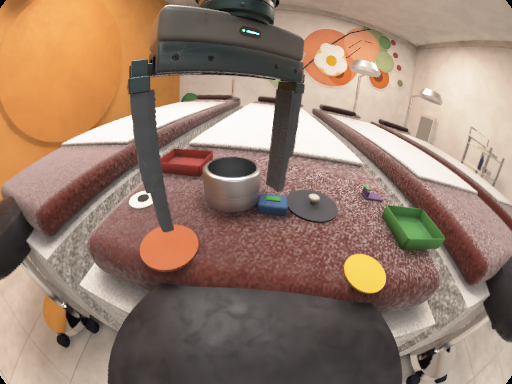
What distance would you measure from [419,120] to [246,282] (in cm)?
527.7

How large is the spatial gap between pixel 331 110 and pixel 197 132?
2186 millimetres

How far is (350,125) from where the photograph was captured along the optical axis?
4.981 ft

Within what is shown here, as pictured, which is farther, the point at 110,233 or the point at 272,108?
the point at 272,108

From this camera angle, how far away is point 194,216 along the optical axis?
34.8 centimetres

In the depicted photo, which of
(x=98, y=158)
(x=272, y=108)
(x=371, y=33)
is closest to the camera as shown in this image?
(x=98, y=158)

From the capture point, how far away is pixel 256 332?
6.98 inches

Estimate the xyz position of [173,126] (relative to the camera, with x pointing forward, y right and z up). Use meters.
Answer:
(1.055, -0.512, 0.406)

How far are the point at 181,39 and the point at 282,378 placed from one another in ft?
0.982

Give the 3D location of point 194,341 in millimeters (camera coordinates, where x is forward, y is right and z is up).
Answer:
(160, -69, -169)

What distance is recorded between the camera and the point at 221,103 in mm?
2081

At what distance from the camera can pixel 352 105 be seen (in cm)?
385.5

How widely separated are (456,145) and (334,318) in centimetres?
428.7

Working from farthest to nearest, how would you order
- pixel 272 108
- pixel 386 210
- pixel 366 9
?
pixel 366 9
pixel 272 108
pixel 386 210

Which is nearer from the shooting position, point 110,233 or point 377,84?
point 110,233

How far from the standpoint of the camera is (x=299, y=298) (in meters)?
0.228

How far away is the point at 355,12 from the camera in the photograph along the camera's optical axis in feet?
7.602

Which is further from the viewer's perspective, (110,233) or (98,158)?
(98,158)

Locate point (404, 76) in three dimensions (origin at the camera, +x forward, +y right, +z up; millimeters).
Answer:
(3158, 3800, 2956)

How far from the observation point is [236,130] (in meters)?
0.860

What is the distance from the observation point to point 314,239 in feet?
1.047

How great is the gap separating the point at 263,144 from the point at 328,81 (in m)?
4.108

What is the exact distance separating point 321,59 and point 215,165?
14.516 feet
